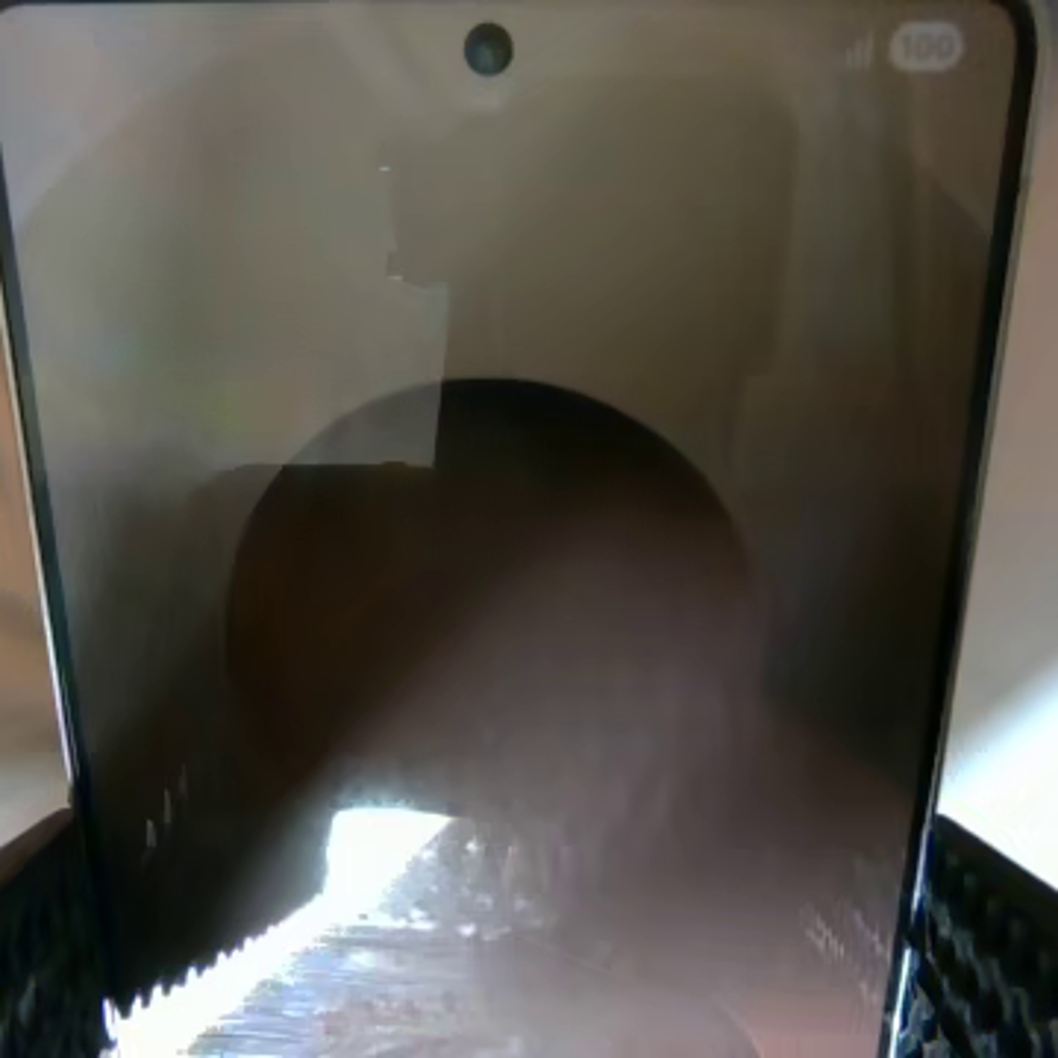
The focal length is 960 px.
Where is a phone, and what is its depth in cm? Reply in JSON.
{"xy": [506, 283], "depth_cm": 7.4}
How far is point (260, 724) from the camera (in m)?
0.084
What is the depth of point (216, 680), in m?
0.083
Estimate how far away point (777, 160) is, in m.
0.071
